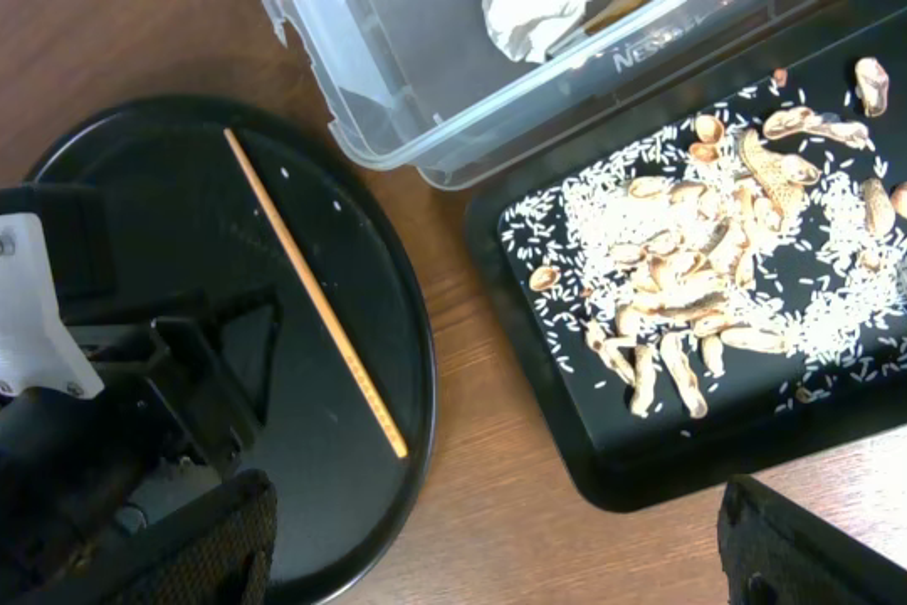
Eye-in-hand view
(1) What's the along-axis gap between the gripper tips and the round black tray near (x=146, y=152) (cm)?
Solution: Approximately 31.3 cm.
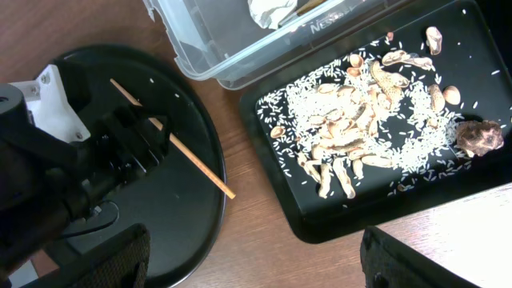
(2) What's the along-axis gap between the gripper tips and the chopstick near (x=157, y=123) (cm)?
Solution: Approximately 21.7 cm.
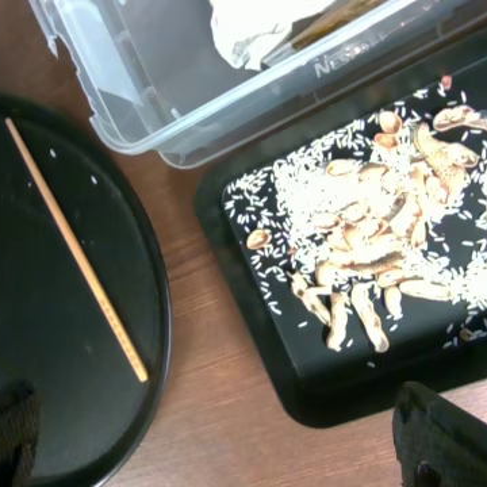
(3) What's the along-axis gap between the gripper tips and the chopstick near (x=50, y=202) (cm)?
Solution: Approximately 26.7 cm.
